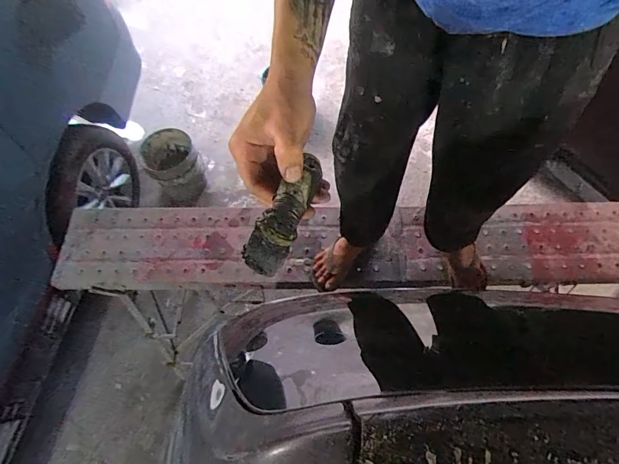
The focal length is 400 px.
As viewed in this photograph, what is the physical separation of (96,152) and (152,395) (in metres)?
1.239

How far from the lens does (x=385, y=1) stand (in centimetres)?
53.9

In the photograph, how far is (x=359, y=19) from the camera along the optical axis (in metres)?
0.575

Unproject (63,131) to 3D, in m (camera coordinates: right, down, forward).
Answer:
(-1.109, -0.453, 1.829)

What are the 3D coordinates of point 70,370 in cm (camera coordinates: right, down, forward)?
(-112.0, 64.8, 190.2)

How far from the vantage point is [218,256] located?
3.895 ft

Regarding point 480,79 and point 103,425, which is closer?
point 480,79

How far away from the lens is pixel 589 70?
1.696ft

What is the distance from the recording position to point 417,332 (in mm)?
1072

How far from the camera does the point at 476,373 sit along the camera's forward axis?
1.061 m

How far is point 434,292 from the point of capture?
1109mm

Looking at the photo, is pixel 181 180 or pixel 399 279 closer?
pixel 399 279

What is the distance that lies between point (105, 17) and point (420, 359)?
217.9cm

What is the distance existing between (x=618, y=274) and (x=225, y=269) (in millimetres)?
1137

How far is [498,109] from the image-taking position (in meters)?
0.596

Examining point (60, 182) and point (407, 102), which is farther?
point (60, 182)

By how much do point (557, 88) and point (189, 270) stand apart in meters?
0.967

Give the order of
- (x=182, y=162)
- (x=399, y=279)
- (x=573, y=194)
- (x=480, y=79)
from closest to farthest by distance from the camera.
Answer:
1. (x=480, y=79)
2. (x=399, y=279)
3. (x=573, y=194)
4. (x=182, y=162)

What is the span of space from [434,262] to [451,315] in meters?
0.155

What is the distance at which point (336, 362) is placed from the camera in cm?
96.4

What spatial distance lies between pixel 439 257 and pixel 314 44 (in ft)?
2.884

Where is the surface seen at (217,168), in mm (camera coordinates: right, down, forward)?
(-556, -388, 2442)

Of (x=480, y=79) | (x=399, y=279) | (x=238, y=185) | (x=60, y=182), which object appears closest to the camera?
(x=480, y=79)
